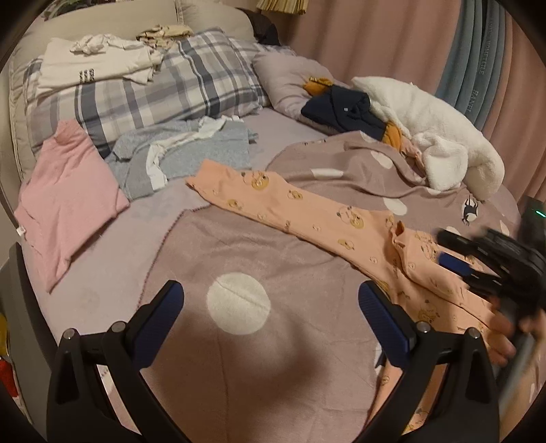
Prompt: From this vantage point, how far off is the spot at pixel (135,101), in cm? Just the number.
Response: 27.2

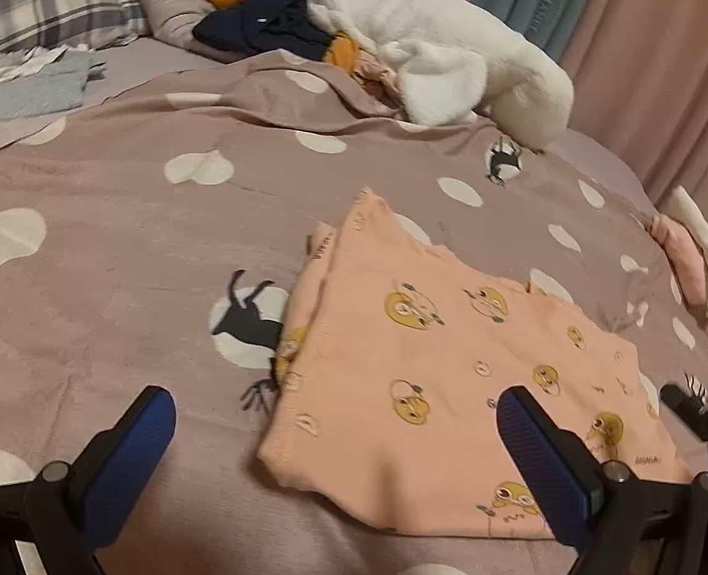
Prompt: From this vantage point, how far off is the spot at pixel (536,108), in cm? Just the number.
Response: 53.5

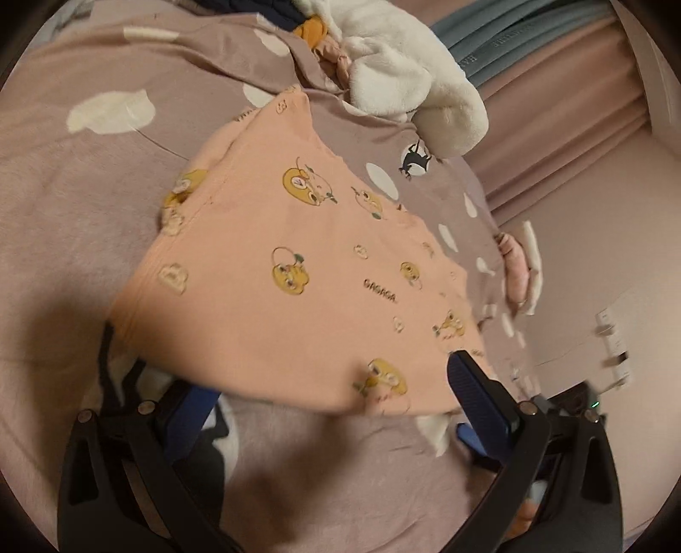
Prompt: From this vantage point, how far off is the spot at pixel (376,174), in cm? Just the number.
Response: 33.5

